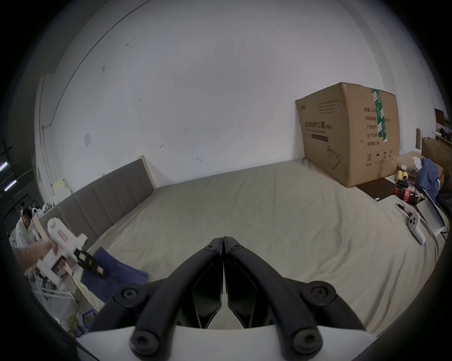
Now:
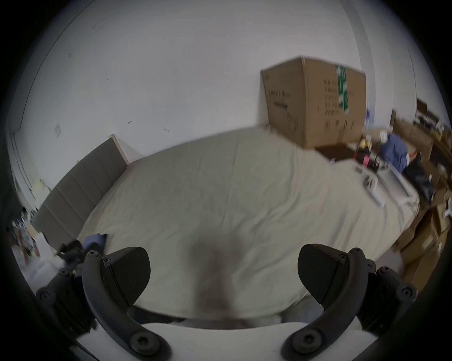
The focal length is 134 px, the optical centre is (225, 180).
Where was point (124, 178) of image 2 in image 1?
[149, 202]
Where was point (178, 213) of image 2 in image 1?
hidden
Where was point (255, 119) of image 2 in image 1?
[291, 153]
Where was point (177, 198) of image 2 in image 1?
[209, 239]
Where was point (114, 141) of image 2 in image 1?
[143, 163]
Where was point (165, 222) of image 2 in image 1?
hidden
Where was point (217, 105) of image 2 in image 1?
[253, 136]
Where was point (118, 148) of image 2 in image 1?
[146, 170]
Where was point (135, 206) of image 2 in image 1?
[157, 237]
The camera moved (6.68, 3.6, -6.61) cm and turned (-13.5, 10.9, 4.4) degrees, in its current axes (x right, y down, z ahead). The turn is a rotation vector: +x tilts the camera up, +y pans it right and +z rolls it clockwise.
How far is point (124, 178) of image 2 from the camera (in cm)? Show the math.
Match in image 1: (149, 202)
Lens distortion: too large to triangulate
Depth by eye ≈ 91.1 cm
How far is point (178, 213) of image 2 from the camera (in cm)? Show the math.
Match in image 1: hidden, so can't triangulate
Depth by eye ≈ 47.5 cm
